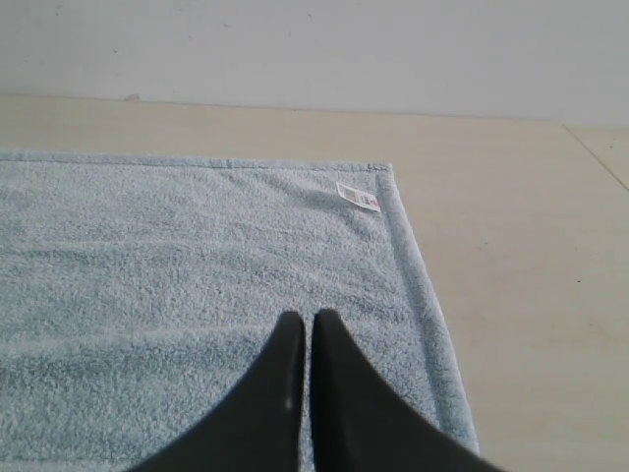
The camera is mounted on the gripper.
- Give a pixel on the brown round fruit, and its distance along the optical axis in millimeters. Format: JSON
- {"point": null, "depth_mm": null}
- the depth at the spot at (532, 115), in millimeters? Format: JSON
- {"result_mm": 676}
- What is the Euclidean distance between the spot at (176, 48) and the spot at (449, 275), in millimeters? Format: JSON
- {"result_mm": 441}
- Give a pixel on the towel, and its distance along the optical axis in millimeters. Format: JSON
- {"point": [177, 265], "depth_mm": 385}
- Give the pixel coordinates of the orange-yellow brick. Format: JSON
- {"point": null}
